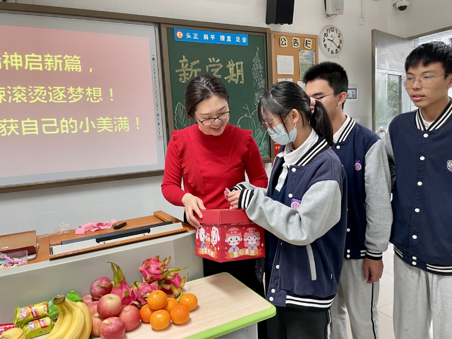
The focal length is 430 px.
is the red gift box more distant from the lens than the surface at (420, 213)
No.

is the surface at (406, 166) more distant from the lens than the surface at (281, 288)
Yes.

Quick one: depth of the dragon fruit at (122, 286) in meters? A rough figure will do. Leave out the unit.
1.4

